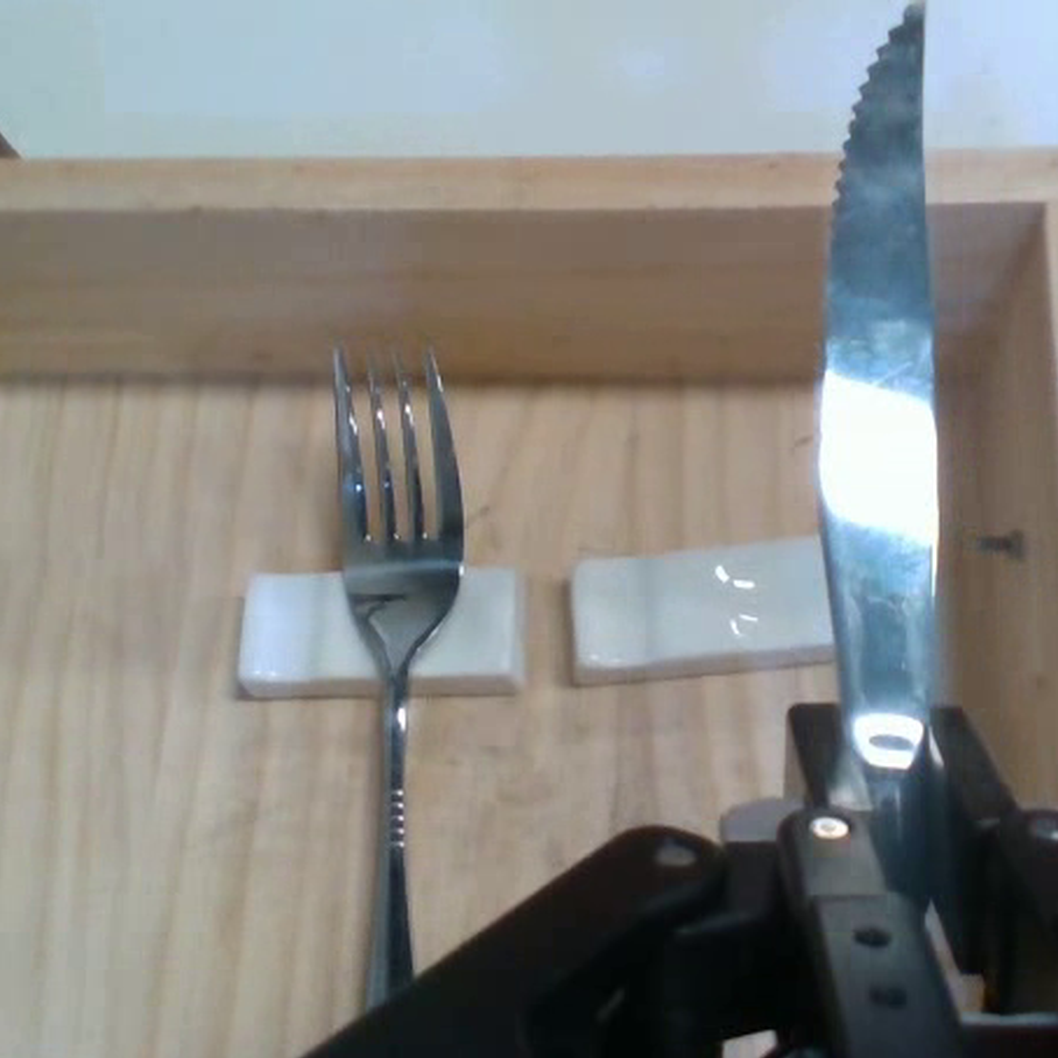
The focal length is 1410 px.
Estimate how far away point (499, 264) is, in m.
0.364
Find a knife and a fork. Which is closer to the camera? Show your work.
Knife: at (877, 432), depth ~ 17.8 cm
Fork: at (401, 576), depth ~ 37.3 cm
Comparison: 17.8 < 37.3
Answer: knife
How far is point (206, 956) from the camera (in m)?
0.366
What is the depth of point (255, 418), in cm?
42.1
